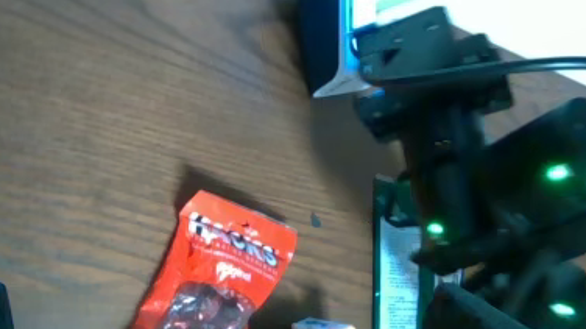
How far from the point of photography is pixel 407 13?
31.4cm

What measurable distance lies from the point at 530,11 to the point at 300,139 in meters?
0.362

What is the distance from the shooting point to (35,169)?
34.6cm

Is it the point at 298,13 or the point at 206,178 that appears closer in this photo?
the point at 206,178

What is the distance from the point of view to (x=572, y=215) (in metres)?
0.293

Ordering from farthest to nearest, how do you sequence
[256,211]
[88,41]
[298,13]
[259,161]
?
1. [298,13]
2. [259,161]
3. [256,211]
4. [88,41]

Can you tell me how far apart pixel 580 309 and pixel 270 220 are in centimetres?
22.0

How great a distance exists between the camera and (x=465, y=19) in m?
0.676

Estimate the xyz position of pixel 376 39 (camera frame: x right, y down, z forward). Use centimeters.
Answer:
(5.1, -7.8, 32.3)

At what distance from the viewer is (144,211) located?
396mm

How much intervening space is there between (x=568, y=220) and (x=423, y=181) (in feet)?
0.282

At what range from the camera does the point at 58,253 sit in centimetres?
35.1

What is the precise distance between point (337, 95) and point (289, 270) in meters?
0.188

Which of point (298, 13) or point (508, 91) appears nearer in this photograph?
point (508, 91)

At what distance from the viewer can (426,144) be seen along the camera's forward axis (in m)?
0.356

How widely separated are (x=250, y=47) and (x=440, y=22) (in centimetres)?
21.0

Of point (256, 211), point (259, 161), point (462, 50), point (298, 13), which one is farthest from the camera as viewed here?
point (298, 13)

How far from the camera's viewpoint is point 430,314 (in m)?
0.101

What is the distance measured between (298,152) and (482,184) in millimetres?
206

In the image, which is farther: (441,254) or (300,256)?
(300,256)

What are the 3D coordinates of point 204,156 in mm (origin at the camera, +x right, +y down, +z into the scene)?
(-77, -7, 436)

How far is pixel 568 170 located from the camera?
0.284m

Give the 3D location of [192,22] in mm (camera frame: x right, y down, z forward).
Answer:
(-91, -128, 443)
